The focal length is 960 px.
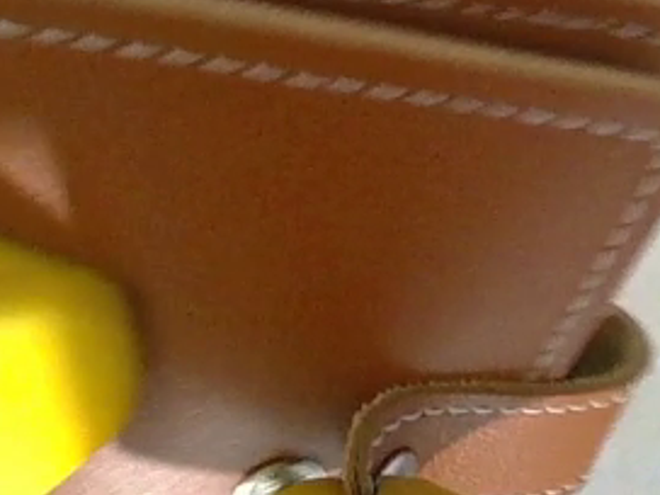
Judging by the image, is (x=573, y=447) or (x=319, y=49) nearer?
(x=319, y=49)

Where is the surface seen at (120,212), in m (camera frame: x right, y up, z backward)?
(-0.017, 0.003, -0.076)

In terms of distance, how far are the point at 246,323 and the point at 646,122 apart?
3.7 cm

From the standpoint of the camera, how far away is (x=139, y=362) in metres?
0.085

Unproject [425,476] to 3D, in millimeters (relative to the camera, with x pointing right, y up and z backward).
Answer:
(9, -22, -92)

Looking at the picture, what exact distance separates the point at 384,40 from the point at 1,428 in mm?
44

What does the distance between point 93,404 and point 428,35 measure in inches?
1.68

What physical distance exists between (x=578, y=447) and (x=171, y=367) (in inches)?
1.58

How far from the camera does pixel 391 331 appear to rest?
0.082 meters

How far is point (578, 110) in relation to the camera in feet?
0.225

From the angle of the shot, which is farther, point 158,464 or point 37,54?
point 158,464

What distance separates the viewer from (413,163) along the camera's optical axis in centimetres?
7.2

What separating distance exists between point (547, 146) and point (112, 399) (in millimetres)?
44

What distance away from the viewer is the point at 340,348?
0.272 ft

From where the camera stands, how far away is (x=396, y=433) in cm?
8.7

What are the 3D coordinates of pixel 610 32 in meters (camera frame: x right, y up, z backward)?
(0.023, 0.017, -0.075)

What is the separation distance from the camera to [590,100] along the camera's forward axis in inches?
2.68

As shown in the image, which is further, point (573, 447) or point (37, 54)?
point (573, 447)

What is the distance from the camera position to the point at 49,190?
0.076 metres

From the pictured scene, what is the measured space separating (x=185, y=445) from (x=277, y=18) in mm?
43

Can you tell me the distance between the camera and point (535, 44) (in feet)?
0.247
